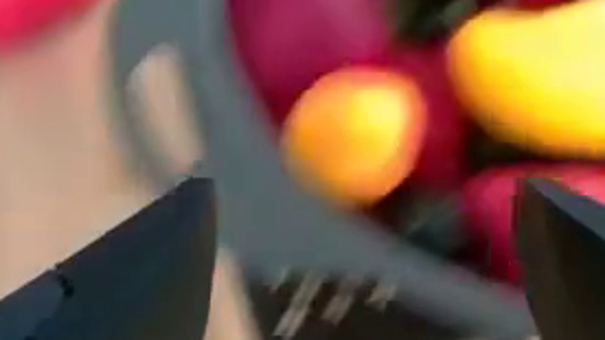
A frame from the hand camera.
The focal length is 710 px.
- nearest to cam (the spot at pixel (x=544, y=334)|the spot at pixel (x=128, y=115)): the spot at pixel (x=544, y=334)
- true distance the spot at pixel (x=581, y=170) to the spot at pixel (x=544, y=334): 8.6 cm
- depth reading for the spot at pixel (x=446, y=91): 19.5 cm
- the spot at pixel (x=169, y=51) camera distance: 18.4 cm
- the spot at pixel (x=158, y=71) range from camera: 18.2 cm
